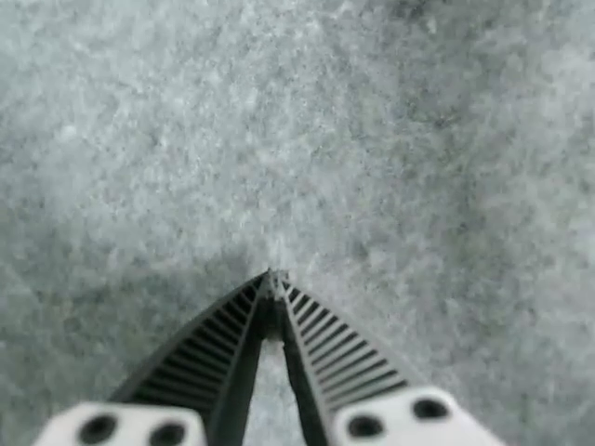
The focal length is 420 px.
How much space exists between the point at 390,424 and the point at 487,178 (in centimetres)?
10.8

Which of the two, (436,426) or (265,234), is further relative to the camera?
(265,234)

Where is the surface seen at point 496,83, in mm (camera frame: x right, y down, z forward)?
(73, -52, 155)

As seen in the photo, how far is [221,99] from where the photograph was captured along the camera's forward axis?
15.5cm

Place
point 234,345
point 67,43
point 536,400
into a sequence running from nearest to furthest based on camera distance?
point 234,345
point 536,400
point 67,43

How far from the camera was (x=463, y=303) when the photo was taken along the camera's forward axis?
0.472ft

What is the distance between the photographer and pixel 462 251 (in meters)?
0.146

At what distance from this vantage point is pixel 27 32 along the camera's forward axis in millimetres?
160

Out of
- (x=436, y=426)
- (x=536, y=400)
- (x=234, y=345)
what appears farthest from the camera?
(x=536, y=400)

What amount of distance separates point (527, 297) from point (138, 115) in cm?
15.2

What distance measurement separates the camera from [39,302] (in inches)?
5.76

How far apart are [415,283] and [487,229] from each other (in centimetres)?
3.2

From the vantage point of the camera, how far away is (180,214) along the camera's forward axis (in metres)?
0.150

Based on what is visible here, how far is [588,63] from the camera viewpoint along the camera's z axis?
15.5cm

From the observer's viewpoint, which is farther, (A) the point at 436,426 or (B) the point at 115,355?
(B) the point at 115,355

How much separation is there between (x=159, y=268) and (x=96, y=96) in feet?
0.227

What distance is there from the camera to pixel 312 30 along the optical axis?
0.159m

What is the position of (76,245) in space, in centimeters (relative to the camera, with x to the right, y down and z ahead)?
(-7.8, 0.8, 14.9)

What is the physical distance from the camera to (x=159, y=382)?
0.085 metres

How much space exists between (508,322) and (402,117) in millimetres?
80

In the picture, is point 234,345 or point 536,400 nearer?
point 234,345

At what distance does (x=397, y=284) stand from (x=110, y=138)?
11.6 cm

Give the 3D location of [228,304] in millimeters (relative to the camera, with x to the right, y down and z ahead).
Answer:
(-19, 22, 114)
